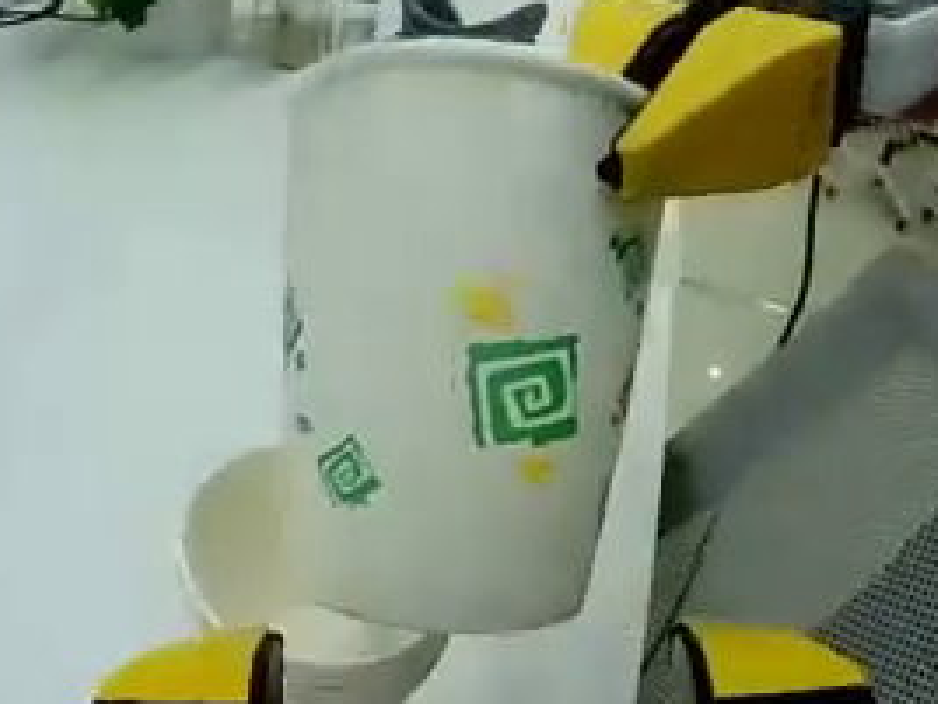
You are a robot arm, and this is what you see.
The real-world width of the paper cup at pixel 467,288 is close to 5 cm.
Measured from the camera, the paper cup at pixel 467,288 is 10 cm away.
